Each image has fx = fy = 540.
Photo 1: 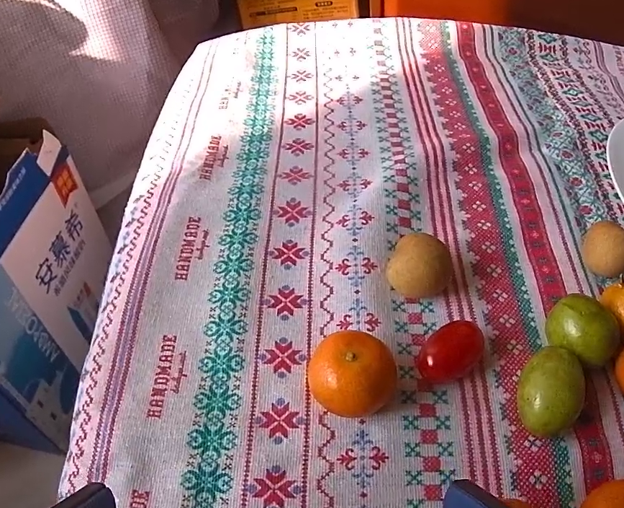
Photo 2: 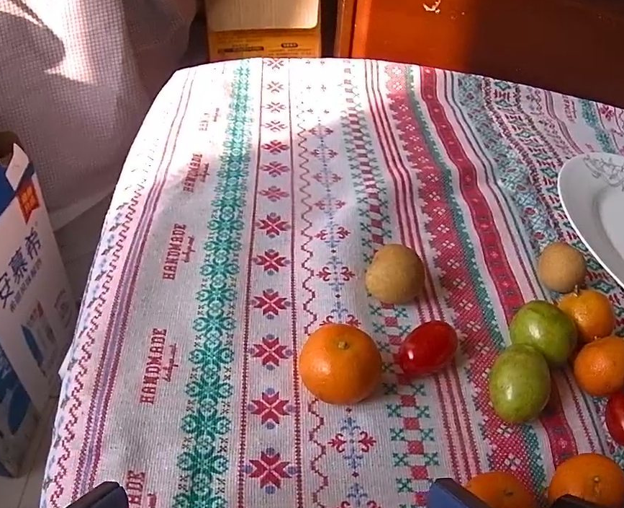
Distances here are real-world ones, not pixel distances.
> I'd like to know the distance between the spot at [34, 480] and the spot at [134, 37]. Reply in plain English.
The 3D distance between the spot at [34, 480] and the spot at [134, 37] comes to 0.49 m.
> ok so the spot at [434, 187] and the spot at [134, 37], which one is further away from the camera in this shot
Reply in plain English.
As for the spot at [434, 187] and the spot at [134, 37], the farther away is the spot at [134, 37].
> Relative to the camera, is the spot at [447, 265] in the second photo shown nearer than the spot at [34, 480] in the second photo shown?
yes
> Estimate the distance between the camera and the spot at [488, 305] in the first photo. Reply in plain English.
From the lens, the spot at [488, 305] in the first photo is about 0.23 m away.
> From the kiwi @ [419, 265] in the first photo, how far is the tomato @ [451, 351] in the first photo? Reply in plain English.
The estimated distance from the tomato @ [451, 351] in the first photo to the kiwi @ [419, 265] in the first photo is 0.04 m.
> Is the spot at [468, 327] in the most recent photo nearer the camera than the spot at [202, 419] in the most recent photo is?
no
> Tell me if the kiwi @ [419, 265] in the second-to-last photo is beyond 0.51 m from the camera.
no
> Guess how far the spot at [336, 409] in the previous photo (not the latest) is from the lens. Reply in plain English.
The depth of the spot at [336, 409] in the previous photo (not the latest) is 0.19 m.
